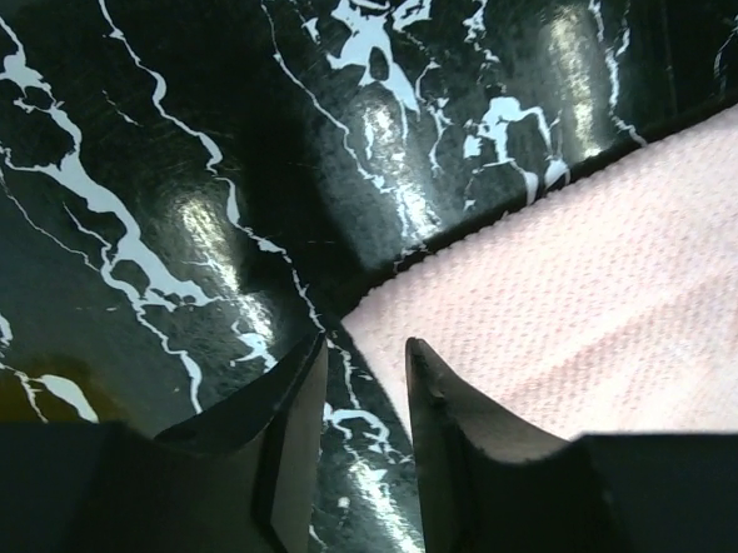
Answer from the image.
pixel (237, 318) depth (from camera):
7.0 in
pixel (403, 149) depth:
6.4 in
pixel (329, 177) z-depth:
6.4 in
